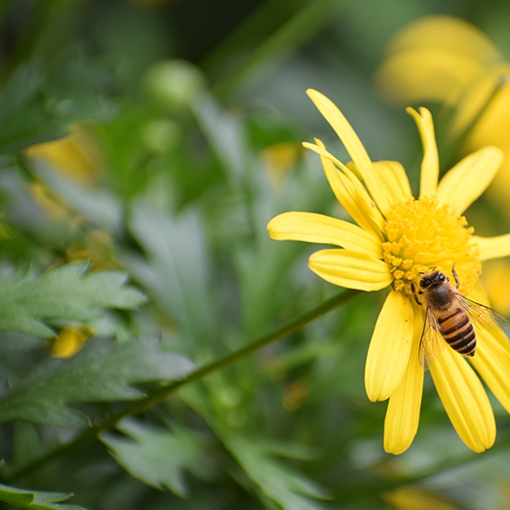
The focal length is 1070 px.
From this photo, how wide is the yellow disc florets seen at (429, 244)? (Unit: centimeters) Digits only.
1.3

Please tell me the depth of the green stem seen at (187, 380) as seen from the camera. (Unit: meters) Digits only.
0.126

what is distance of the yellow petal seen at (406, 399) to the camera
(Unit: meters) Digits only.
0.128

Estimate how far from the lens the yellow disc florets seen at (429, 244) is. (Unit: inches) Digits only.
5.5

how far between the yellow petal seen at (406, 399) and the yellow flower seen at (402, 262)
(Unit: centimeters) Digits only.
1.9

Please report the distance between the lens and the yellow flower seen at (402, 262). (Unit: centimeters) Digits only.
13.7

